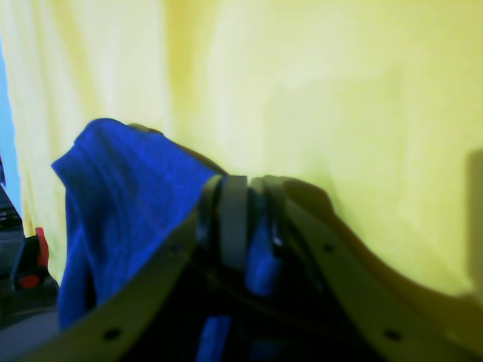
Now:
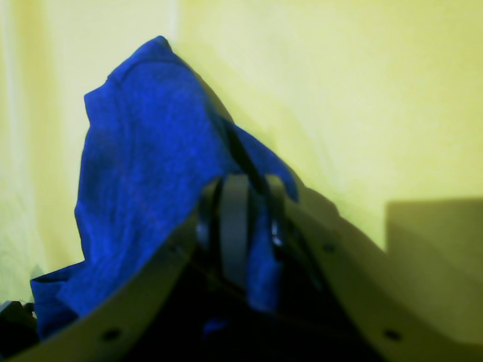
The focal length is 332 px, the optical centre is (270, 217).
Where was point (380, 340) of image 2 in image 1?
on the gripper
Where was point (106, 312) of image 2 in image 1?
on the gripper
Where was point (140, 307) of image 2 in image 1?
on the gripper
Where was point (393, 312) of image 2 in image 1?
on the gripper
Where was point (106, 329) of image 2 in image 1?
on the gripper
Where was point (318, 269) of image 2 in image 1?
on the gripper
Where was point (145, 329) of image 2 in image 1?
on the gripper
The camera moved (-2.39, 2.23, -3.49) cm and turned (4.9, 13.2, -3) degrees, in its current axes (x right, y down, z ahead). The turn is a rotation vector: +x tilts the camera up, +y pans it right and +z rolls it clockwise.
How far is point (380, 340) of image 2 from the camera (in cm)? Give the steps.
Match in image 1: it moves with the camera, so can't triangulate
Depth ≈ 6.0 cm
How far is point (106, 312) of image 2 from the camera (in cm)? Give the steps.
Match in image 1: it moves with the camera, so can't triangulate
Depth ≈ 6.8 cm
